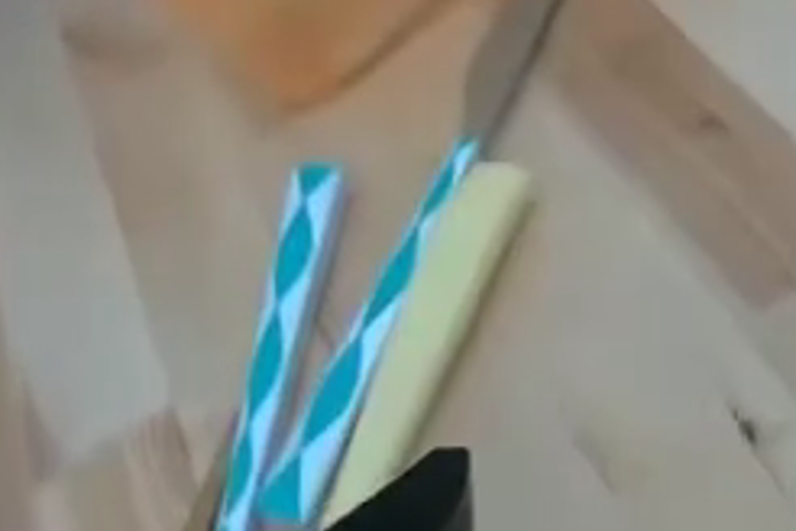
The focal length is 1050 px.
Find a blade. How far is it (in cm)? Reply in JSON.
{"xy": [512, 43], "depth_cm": 31.8}
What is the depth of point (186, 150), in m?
0.334
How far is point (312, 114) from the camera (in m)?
0.326
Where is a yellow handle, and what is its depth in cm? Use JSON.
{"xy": [490, 202], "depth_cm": 27.6}
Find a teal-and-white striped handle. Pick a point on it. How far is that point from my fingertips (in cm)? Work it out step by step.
Where the fingertips would meet: at (638, 497), depth ≈ 11.0 cm
Teal-and-white striped handle: at (305, 471), depth ≈ 24.4 cm
Forward = object depth - fingertip depth = 24.4 - 11.0 = 13.4 cm
Right of the fingertips ≈ -6.5 cm
Down from the fingertips ≈ 1.7 cm
Distance = √(forward² + right² + down²) = √(13.4² + (-6.5)² + 1.7²) = 15.0 cm
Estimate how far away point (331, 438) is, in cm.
24.6
